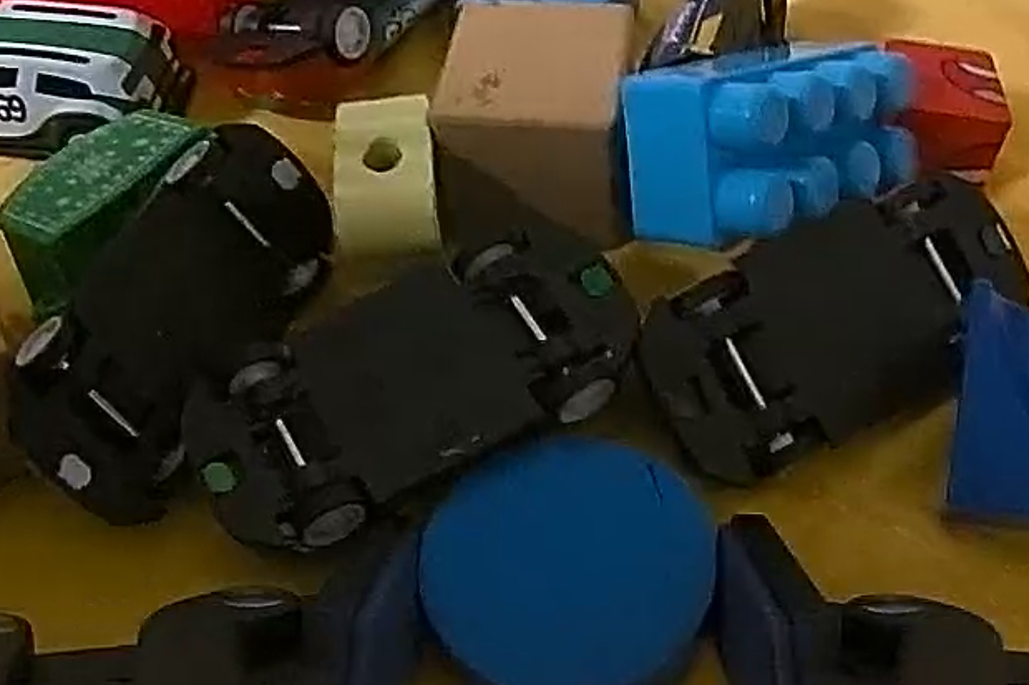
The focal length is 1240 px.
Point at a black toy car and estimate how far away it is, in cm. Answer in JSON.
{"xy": [438, 370], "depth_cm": 17.2}
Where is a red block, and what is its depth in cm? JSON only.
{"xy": [956, 115], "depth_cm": 19.8}
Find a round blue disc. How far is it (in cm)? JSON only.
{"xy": [568, 564], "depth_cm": 13.6}
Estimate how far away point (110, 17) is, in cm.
21.5
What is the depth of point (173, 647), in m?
0.09
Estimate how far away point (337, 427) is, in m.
0.17
